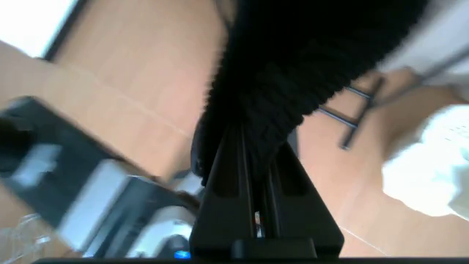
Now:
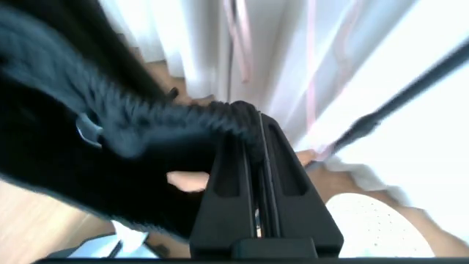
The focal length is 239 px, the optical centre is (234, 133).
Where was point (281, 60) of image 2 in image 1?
out of view
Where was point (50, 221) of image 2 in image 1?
[159, 157]
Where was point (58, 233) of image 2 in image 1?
[168, 165]
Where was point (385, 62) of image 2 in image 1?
out of view
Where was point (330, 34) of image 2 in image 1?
out of view
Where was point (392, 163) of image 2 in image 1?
out of view
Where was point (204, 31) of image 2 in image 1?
out of view
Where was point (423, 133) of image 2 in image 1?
out of view
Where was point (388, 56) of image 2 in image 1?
out of view
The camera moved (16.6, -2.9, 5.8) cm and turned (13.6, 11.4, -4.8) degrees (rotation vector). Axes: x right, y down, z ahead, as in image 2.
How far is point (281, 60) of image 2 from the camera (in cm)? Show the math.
In image 1: out of view, so can't triangulate
Estimated depth ≈ 79.1 cm
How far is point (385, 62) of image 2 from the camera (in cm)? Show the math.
In image 1: out of view, so can't triangulate
Estimated depth ≈ 62.2 cm
